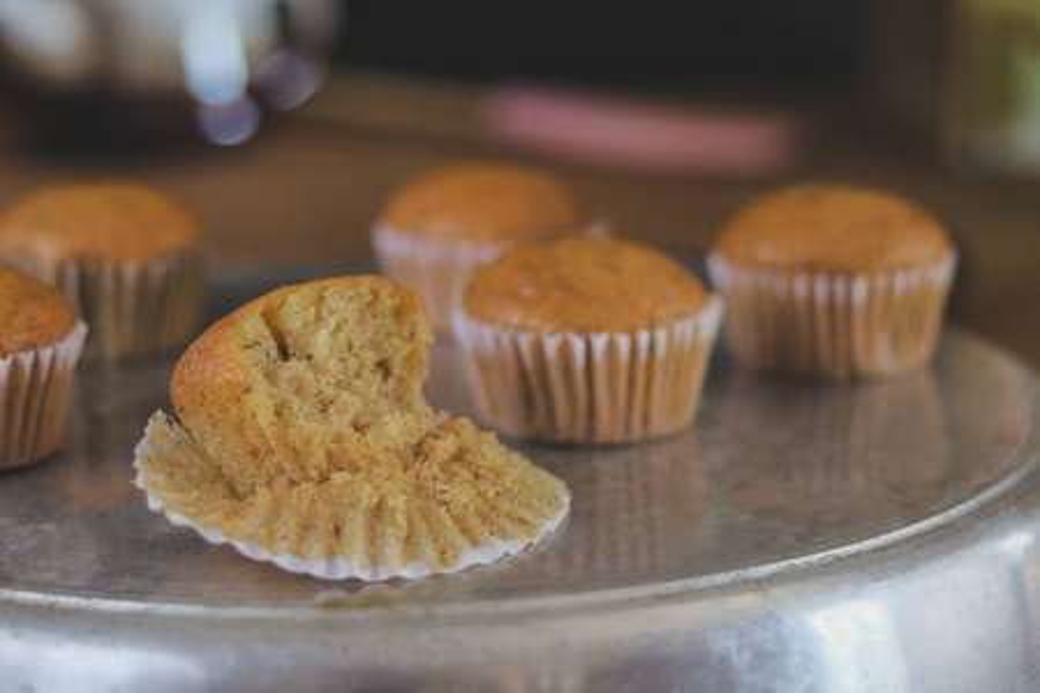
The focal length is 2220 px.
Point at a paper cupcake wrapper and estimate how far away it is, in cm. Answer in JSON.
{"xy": [347, 513], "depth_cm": 45.2}
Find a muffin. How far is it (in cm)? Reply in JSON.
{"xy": [336, 444], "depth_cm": 47.4}
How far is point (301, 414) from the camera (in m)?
0.474
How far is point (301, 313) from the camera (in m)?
0.480
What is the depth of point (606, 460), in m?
0.530
